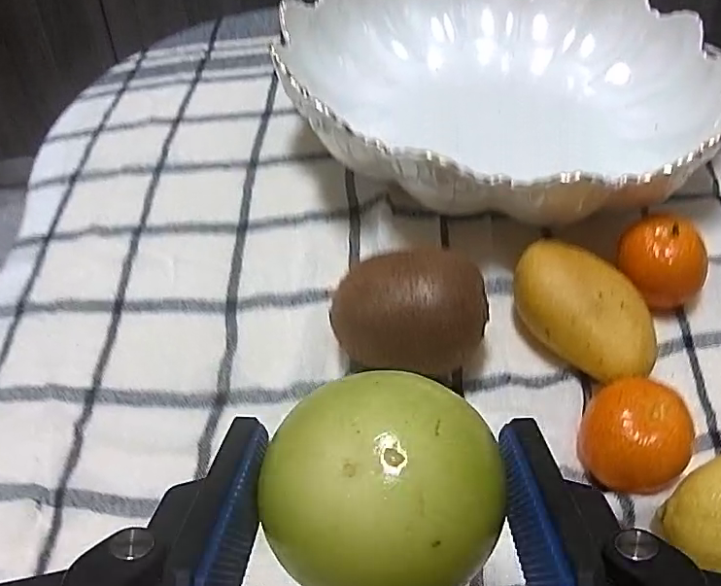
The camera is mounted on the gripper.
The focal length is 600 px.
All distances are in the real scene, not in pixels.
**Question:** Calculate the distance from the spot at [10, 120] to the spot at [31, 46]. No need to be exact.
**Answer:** 19 centimeters.

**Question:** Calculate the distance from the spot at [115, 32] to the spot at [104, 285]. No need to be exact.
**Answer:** 76 centimeters.

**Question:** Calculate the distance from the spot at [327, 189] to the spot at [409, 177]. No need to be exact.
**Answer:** 9 centimeters.

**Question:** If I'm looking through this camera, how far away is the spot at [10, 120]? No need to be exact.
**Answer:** 99 centimeters.

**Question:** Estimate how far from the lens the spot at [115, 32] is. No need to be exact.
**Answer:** 86 centimeters.

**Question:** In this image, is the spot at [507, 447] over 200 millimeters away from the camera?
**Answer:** Nope.

